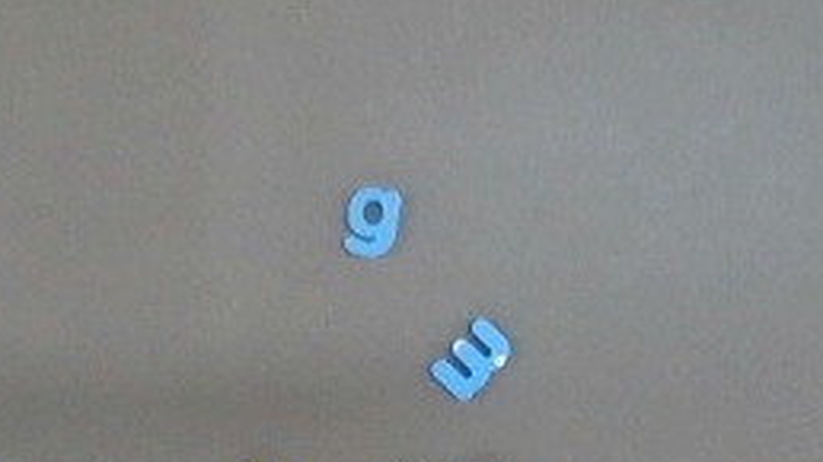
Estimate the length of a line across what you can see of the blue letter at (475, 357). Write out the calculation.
True size ≈ 3.8 cm
Endpoints: (445, 387), (502, 331)
Size in the image = √((502 - 445)² + (387 - 331)²) = 80 px
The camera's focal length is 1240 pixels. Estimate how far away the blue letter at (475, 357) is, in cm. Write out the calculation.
Distance = focal length × true size / size in the image = 1240 × 3.8 / 80 = 58.9 cm
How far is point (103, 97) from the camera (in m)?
0.58
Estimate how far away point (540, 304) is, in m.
0.59
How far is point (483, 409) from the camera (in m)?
0.60
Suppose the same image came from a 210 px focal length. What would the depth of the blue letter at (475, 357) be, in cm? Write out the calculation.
Distance = focal length × true size / size in the image = 210 × 3.8 / 80 = 10.0 cm
